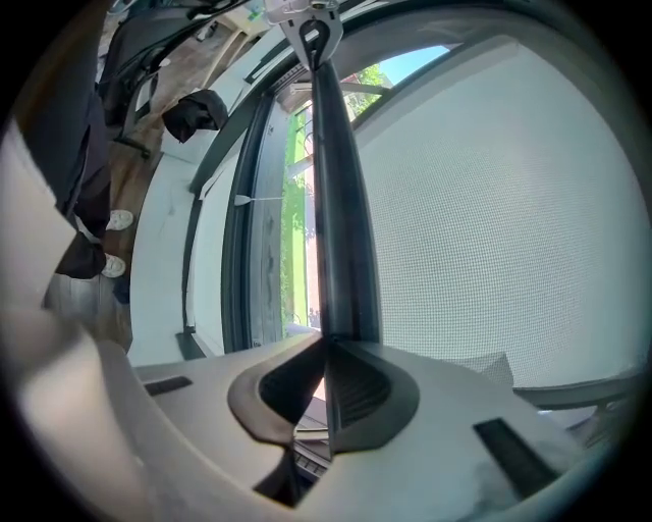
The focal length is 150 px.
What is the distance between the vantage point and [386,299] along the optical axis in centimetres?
36.9

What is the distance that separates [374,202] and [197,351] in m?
0.91

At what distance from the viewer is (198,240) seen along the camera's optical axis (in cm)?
72.7

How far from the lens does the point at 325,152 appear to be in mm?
118

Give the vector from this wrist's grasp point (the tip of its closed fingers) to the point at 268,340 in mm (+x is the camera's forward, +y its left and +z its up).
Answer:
(167, 108, -110)

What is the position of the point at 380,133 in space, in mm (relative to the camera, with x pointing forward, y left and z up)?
(395, -172, 396)

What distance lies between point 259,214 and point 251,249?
3.02 inches

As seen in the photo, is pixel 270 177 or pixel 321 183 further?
pixel 270 177

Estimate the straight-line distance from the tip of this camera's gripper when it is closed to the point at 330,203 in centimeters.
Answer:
9.4

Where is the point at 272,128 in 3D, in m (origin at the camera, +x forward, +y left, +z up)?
(0.325, 0.142, 0.341)

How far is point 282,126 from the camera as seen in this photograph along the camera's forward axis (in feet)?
1.23

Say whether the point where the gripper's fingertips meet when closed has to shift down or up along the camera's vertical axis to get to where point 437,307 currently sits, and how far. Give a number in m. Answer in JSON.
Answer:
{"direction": "down", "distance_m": 0.050}

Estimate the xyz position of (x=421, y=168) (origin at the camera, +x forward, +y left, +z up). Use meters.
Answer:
(0.305, -0.228, 0.214)

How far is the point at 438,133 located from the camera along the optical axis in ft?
0.85

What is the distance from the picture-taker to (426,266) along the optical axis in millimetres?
297

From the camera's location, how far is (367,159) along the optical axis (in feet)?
1.45

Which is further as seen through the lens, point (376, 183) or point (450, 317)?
point (376, 183)

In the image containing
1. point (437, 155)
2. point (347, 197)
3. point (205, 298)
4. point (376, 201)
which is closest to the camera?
point (347, 197)

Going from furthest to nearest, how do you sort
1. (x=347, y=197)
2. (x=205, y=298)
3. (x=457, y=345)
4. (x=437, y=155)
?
1. (x=205, y=298)
2. (x=437, y=155)
3. (x=457, y=345)
4. (x=347, y=197)

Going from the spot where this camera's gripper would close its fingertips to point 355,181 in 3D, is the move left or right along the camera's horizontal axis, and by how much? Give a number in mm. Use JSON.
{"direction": "right", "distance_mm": 30}

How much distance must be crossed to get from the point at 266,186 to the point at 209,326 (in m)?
0.66

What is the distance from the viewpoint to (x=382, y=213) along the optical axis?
0.40 m

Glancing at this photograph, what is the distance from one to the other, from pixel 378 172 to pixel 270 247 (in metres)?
0.37

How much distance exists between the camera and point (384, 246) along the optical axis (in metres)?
0.39

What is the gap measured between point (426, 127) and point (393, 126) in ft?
0.36

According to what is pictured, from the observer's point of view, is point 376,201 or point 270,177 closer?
point 270,177

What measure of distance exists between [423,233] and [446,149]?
0.682 ft
